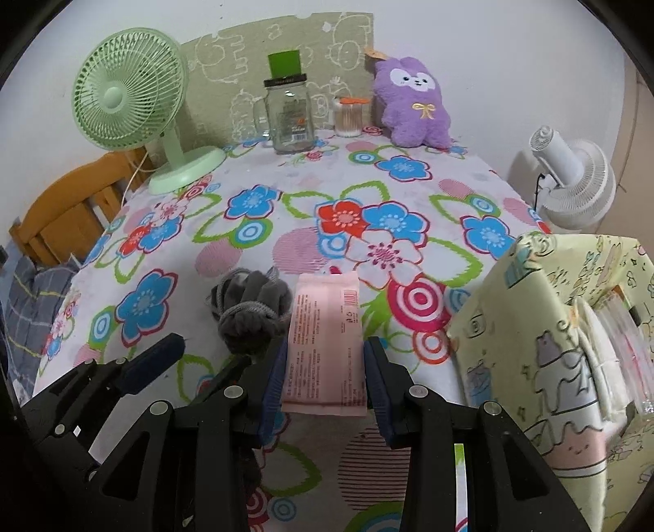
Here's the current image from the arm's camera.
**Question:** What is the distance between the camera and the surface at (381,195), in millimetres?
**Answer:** 285 millimetres

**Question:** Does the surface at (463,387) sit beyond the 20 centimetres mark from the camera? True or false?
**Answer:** false

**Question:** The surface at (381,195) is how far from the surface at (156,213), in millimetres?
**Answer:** 340 millimetres

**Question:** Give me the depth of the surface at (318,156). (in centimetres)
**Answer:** 38.0 centimetres

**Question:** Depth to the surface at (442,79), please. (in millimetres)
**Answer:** 391 millimetres

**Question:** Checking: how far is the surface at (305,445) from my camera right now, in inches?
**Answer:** 5.0 inches

